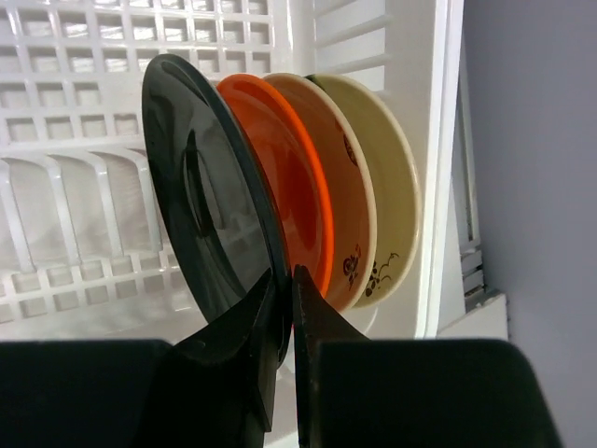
> Point (276, 51) or the glossy black round plate at (201, 206), farther from camera?
point (276, 51)
> depth from camera for point (396, 312)
Measure in centimetres.
23.6
> Point (206, 258) vs point (208, 69), which is nearer the lens?
point (206, 258)
> closest to cam between point (308, 45) and point (300, 280)?
point (300, 280)
> Work out how far point (366, 259) is from the camera's viewpoint. Measure in centimetres.
18.2
> How far would I have to move to get from the glossy black round plate at (201, 206) to point (208, 69) in a straight line in centimetres?
12.7
